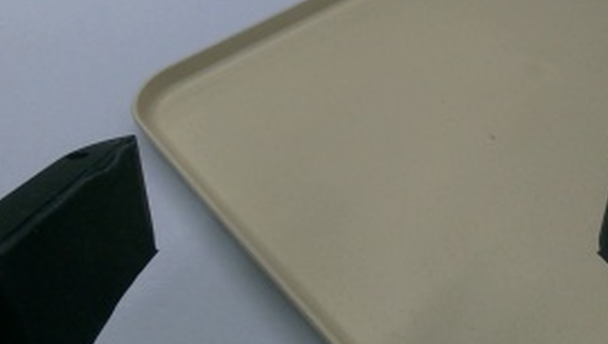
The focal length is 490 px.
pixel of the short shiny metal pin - not visible
